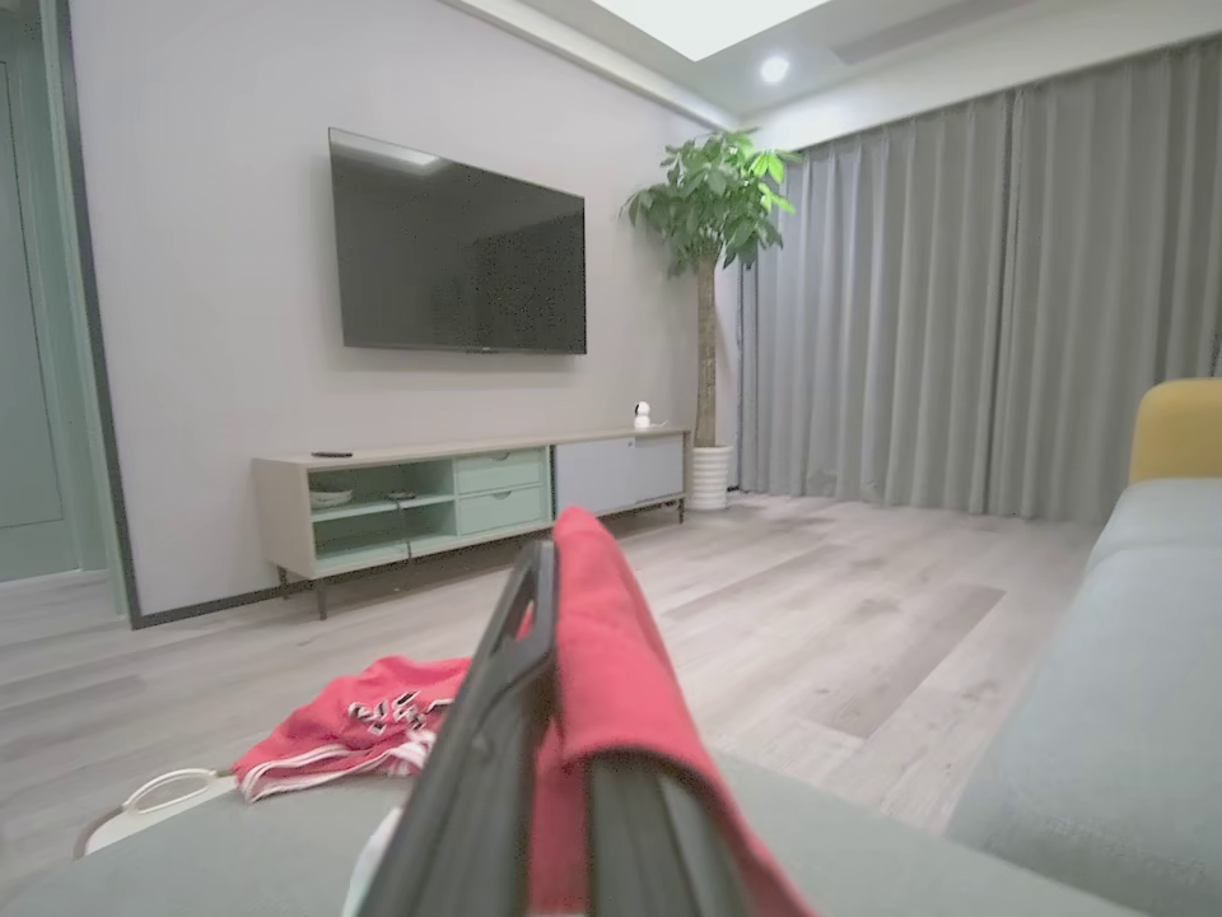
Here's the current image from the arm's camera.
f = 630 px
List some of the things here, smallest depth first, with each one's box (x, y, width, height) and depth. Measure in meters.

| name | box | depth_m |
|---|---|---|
| tv cabinet | [252, 427, 437, 191] | 2.048 |
| black flat-screen television | [330, 129, 257, 225] | 2.396 |
| green potted tree | [625, 131, 173, 380] | 3.126 |

